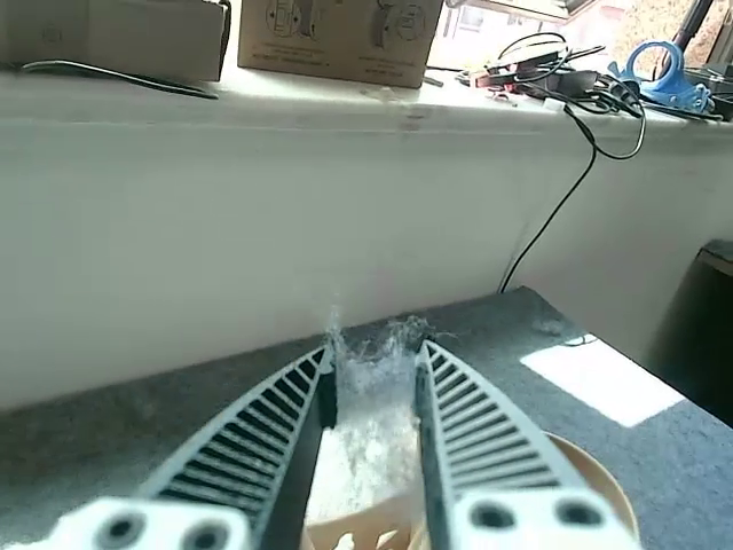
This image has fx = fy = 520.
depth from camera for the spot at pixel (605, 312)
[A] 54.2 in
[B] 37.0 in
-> [B]
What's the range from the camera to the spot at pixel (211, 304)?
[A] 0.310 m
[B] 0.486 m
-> [B]
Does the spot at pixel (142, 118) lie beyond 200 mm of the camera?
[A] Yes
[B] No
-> [A]
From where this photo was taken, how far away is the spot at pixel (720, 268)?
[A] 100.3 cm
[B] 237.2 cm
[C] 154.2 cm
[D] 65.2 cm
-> [A]
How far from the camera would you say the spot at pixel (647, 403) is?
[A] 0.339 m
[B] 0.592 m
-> [B]
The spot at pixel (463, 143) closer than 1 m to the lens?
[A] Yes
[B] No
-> [A]
